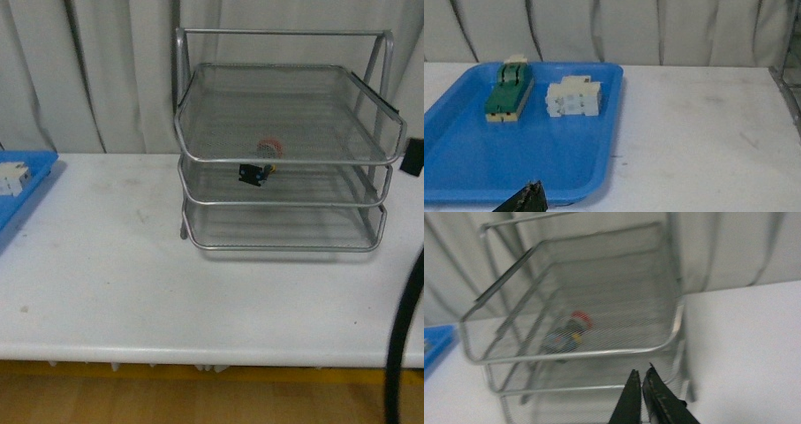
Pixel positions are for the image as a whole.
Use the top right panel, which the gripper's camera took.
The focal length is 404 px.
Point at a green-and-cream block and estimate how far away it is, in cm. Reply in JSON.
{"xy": [508, 89], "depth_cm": 61.7}
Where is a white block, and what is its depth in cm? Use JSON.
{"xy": [572, 98], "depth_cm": 59.6}
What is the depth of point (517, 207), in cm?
8.6
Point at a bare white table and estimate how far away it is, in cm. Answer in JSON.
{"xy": [706, 189], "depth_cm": 48.0}
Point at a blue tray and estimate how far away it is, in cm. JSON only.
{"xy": [443, 159], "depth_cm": 52.8}
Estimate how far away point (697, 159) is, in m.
0.529
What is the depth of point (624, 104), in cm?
64.6
